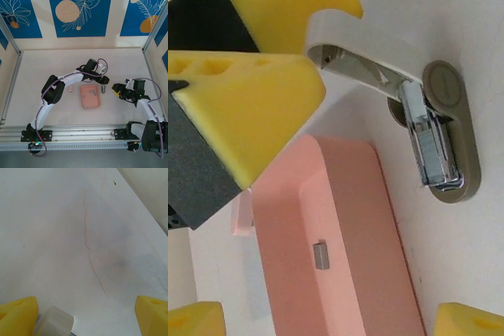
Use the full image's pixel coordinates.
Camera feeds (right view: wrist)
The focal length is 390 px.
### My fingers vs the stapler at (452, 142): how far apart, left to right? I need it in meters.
Right: 0.057m

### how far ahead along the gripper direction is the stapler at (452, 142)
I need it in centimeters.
10.0cm

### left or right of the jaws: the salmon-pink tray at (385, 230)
Right

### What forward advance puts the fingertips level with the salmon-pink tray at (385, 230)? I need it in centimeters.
12.0cm

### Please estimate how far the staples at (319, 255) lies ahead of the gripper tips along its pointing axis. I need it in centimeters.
17.7cm

